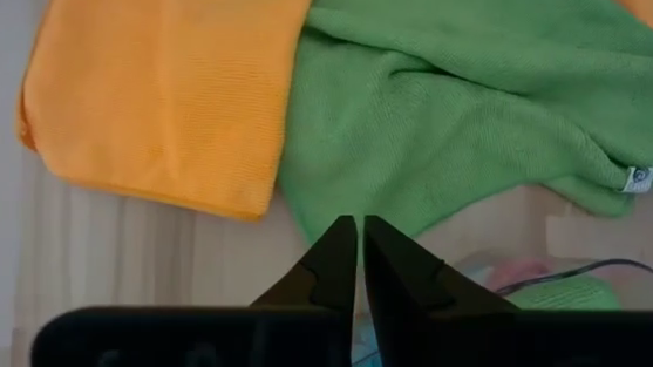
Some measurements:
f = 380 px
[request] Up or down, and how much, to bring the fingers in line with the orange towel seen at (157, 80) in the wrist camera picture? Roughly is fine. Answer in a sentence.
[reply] Nudge it 0.03 m up.
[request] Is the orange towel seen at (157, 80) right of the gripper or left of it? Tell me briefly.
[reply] My answer: left.
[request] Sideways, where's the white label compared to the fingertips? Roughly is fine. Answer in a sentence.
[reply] I'd say 0.19 m right.
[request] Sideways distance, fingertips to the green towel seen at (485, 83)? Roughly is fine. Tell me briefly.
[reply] Looks like 0.09 m right.
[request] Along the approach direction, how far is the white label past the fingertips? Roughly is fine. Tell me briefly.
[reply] Something like 0.14 m.
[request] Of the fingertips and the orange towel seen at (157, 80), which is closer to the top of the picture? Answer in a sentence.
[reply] The orange towel seen at (157, 80) is nearer the top of the picture than the fingertips.
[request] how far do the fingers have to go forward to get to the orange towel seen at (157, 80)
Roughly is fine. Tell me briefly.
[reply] 0.14 m.
